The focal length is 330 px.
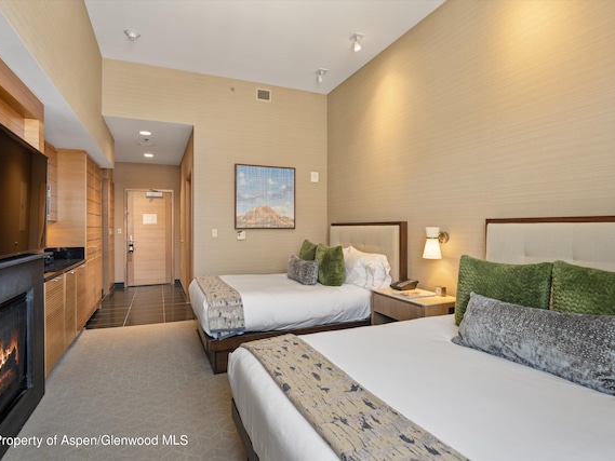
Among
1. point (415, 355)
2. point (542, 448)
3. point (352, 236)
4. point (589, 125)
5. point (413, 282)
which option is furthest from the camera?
point (352, 236)

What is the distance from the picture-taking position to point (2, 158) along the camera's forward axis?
181 cm

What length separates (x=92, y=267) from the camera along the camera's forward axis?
4.55 m

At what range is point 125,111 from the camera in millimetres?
4158

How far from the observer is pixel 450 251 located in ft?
10.1

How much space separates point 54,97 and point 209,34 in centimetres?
178

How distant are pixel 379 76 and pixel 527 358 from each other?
3.45 m

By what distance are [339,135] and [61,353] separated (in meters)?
4.21

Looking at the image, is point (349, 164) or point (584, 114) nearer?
point (584, 114)

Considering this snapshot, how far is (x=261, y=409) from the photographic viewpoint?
52.3 inches

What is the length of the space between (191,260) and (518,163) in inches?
160

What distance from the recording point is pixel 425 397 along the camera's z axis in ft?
4.30

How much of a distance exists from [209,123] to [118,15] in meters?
1.57

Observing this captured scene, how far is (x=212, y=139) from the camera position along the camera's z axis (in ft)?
15.0

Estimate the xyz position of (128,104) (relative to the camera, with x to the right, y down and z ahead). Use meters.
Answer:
(-2.31, -1.62, 4.16)

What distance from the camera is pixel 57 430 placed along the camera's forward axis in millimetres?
2079

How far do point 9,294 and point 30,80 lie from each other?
1.43 meters

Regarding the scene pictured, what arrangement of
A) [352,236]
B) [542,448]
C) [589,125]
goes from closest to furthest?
[542,448] → [589,125] → [352,236]

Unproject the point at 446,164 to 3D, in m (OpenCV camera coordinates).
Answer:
(1.28, -0.61, 3.10)

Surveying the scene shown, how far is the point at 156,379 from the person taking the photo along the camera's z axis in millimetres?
2788

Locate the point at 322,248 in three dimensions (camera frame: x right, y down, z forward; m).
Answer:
(0.17, 0.21, 3.88)

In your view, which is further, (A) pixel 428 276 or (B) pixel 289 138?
(B) pixel 289 138

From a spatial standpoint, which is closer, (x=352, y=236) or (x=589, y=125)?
(x=589, y=125)
